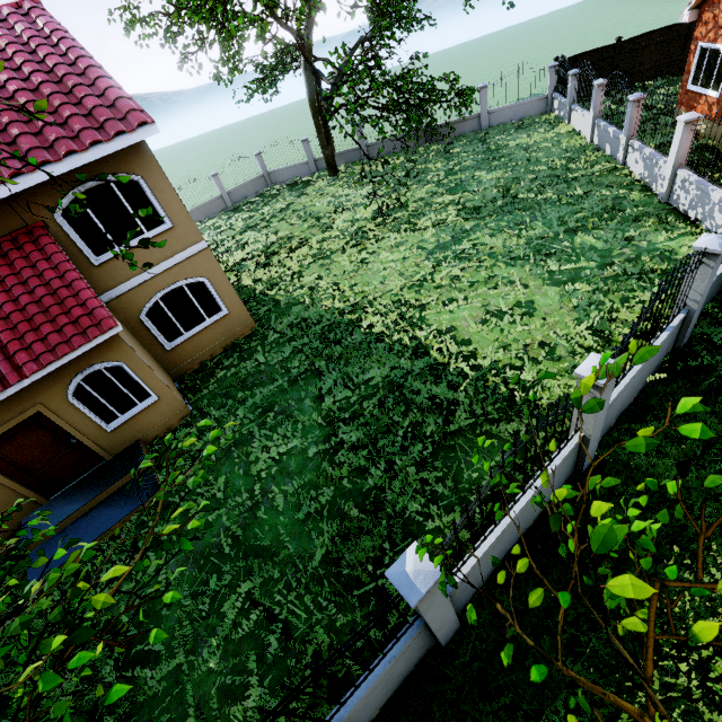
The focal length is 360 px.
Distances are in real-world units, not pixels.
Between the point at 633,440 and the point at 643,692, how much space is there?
5229 millimetres

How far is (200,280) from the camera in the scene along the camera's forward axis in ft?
36.1

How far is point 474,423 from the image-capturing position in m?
7.88

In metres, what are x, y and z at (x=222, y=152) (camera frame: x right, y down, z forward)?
(-18.55, -27.95, 48.47)

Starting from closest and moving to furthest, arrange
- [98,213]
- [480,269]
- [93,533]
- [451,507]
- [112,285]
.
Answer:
[451,507], [93,533], [98,213], [112,285], [480,269]

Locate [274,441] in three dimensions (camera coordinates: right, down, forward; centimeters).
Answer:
(-211, 197, 883)

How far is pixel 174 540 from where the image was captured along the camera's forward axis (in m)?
7.63

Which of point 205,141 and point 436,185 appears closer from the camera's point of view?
point 436,185

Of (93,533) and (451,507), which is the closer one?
(451,507)

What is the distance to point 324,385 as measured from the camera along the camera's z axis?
9.52m

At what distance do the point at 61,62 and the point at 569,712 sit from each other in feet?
52.5

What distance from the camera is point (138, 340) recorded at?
34.9ft

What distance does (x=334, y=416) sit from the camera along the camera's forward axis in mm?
8938

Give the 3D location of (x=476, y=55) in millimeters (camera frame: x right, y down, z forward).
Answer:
(15225, -40179, 47531)

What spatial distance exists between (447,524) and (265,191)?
27.0 meters

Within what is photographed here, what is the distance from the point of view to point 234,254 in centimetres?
1855

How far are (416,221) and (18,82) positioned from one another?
12.5 metres

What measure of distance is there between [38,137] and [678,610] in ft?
47.1

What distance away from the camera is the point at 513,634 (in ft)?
8.38

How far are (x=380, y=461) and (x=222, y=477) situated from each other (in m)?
3.76

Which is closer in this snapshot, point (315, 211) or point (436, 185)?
point (436, 185)

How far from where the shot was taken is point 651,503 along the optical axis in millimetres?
5887

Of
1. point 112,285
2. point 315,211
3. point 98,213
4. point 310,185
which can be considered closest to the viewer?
point 98,213
